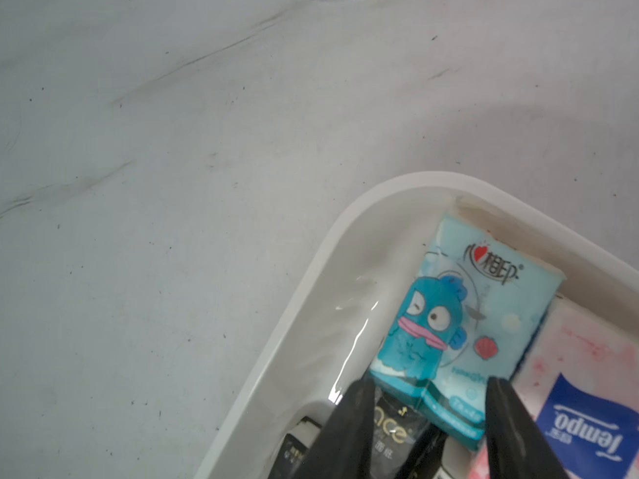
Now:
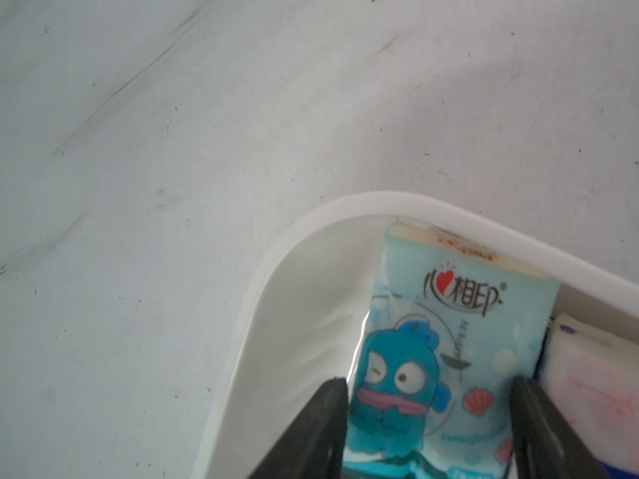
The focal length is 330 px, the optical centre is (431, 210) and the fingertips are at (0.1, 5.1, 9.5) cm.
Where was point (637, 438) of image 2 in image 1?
[604, 373]
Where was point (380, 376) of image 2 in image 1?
[418, 311]
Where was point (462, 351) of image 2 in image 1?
[481, 306]
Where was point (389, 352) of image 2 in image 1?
[429, 294]
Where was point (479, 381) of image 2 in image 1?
[489, 332]
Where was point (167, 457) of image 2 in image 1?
[166, 397]
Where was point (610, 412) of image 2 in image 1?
[588, 353]
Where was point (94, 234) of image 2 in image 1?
[136, 182]
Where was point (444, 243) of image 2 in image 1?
[483, 230]
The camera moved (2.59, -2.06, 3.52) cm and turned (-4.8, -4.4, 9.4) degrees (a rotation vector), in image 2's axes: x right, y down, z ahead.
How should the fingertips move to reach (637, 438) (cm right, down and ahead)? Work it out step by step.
In image 1: (604, 373)
Lens distortion: small
Without the rotation = (604, 373) rotated by (4.8, 4.4, -9.4) degrees = (654, 314)
Shift in y = 314 - 438 = -124 px
Pixels from centre = 314 - 210 = 104 px
Depth = (focal length * move down - pixels from centre * move ahead) / shift = (330 * (-2.06) - 104 * 3.52) / (-124) = (-679.8 - 366.08) / (-124) = -1045.88 / (-124) = 8.4 cm
Right of the camera ~ 5.3 cm
Down from the camera ~ 5.5 cm
From the fingertips = (right, down, depth) - fingertips = (5.3, 5.5, 8.4) - (0.1, 5.1, 9.5) = (5.2, 0.4, -1.1) cm
If I closed now, would that point be between the fingertips? no
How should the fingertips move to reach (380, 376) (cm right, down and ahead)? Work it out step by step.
In image 1: (418, 311)
Lens distortion: small
Without the rotation = (418, 311) rotated by (4.8, 4.4, -9.4) degrees = (457, 280)
Shift in y = 280 - 376 = -96 px
Pixels from centre = 280 - 210 = 70 px
Depth = (focal length * move down - pixels from centre * move ahead) / shift = (330 * (-2.06) - 70 * 3.52) / (-96) = (-679.8 - 246.4) / (-96) = -926.2 / (-96) = 9.6 cm
Right of the camera ~ -1.5 cm
Down from the camera ~ 4.5 cm
From the fingertips = (right, down, depth) - fingertips = (-1.5, 4.5, 9.6) - (0.1, 5.1, 9.5) = (-1.6, -0.6, 0.1) cm
If I closed now, would that point be between the fingertips? yes
